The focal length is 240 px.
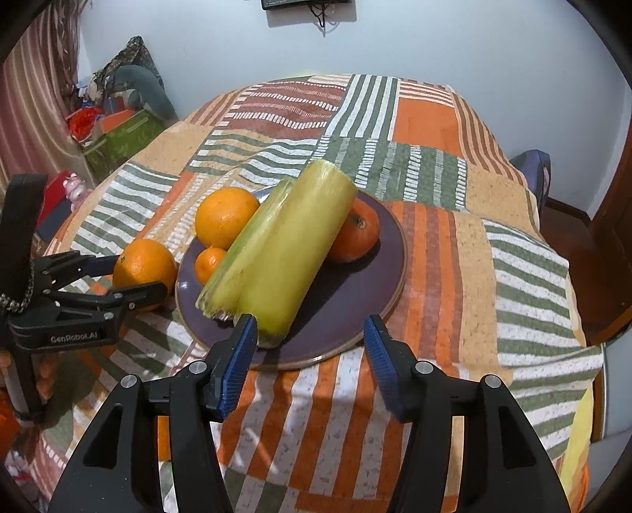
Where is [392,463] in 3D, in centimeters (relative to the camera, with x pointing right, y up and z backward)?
(4.8, -11.5, -9.7)

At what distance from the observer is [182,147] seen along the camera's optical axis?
1.145 feet

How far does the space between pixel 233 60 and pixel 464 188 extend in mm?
1283

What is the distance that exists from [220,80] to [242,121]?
1.05m

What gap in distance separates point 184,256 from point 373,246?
169 mm

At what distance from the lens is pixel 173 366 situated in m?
0.15

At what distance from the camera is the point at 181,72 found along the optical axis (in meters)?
0.95

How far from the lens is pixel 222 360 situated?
81 mm

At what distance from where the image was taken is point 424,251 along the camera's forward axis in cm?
19.1

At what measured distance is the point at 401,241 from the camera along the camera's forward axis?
17.3 cm

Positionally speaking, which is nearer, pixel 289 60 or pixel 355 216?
pixel 355 216

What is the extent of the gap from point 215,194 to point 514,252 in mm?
287

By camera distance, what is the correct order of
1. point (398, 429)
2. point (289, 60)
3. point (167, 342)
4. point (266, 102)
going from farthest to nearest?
point (289, 60) → point (266, 102) → point (167, 342) → point (398, 429)

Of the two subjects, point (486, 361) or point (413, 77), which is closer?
point (486, 361)

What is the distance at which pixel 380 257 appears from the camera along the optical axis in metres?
0.17

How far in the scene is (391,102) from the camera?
14.43 inches

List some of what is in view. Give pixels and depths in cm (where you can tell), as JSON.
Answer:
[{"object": "chair", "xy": [533, 170]}, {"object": "green box", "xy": [119, 138], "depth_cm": 91.5}]

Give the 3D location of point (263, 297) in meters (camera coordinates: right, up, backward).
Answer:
(-0.026, -0.020, -0.136)
